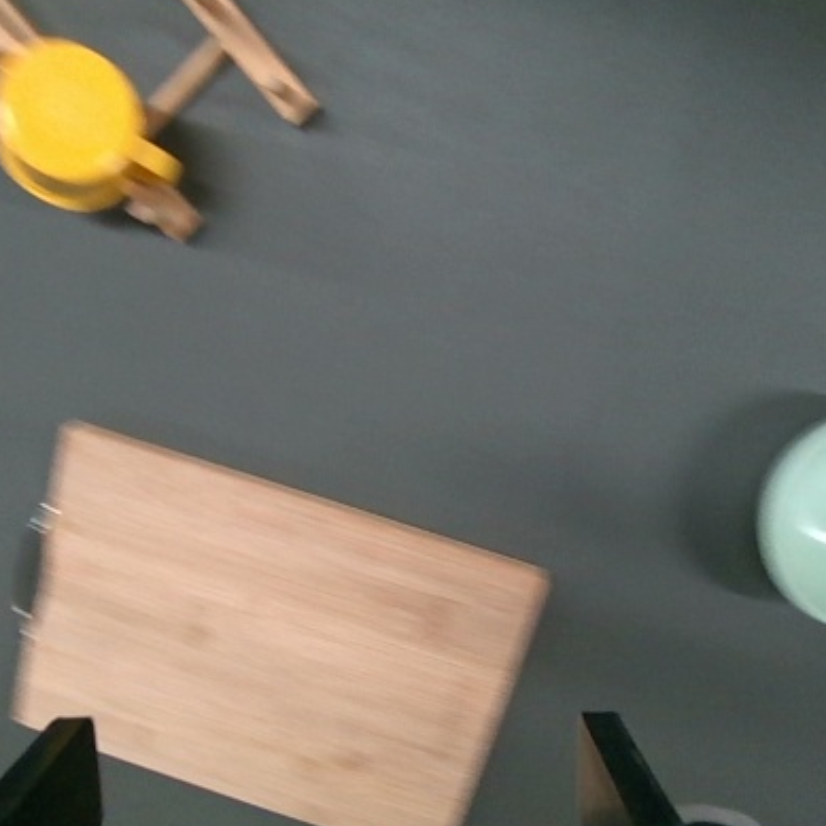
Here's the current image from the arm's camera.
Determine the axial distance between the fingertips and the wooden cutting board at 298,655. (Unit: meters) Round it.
0.39 m
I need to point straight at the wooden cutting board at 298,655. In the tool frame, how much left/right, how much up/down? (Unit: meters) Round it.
0.06 m to the left, 0.11 m down
